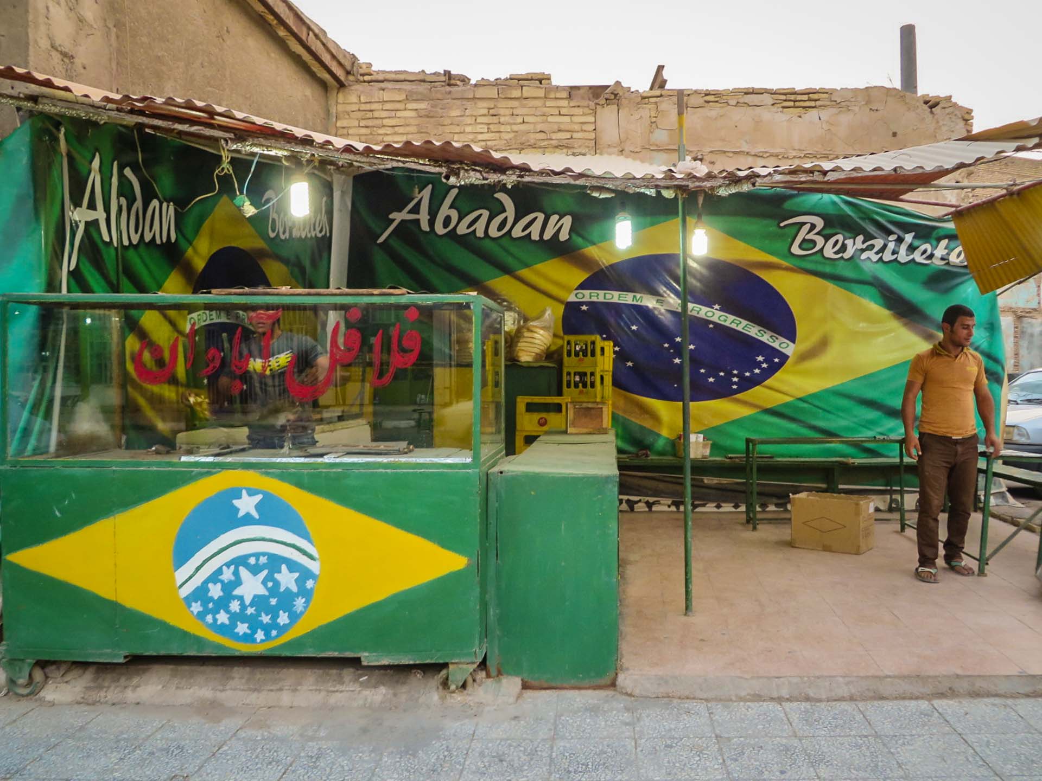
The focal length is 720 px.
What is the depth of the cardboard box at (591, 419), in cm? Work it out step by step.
Edge pixels: (566, 417), (610, 417)
Actual size: about 38.5 cm
Size in the image = 610 - 566 = 44 px
Depth = focal length * actual size / size in the image = 720 * 38.5 / 44 = 630.0 cm
